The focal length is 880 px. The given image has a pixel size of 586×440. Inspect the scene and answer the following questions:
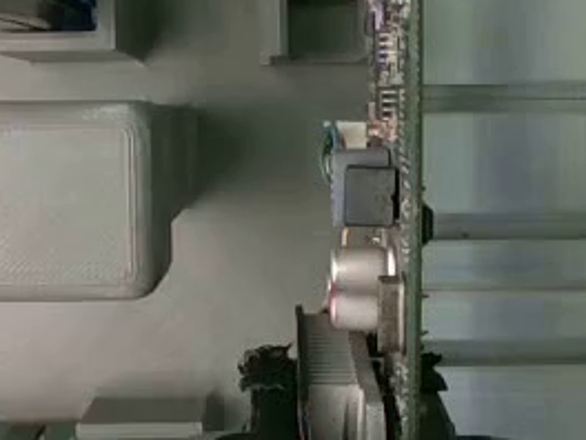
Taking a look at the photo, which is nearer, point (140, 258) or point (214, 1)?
point (140, 258)

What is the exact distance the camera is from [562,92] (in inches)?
10.49

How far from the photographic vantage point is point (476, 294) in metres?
0.276

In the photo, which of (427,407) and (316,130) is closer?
(427,407)

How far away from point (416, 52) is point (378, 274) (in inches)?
1.39

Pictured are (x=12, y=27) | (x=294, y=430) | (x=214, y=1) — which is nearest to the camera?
(x=294, y=430)

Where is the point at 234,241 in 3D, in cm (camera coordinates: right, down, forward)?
(-1.8, 0.6, 26.8)

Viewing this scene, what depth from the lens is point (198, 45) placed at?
0.855 ft

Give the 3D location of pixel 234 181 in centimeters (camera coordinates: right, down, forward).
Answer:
(-1.8, -1.2, 26.6)

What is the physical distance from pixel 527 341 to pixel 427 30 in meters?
0.102

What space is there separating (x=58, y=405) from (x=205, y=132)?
9.5cm

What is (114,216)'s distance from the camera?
125mm

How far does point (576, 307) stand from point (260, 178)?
0.106 meters

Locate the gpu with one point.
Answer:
(380, 143)

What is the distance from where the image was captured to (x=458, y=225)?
0.896 ft

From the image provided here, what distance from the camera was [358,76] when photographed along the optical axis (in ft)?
0.860

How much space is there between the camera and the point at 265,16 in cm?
22.5

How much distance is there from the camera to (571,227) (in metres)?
0.272
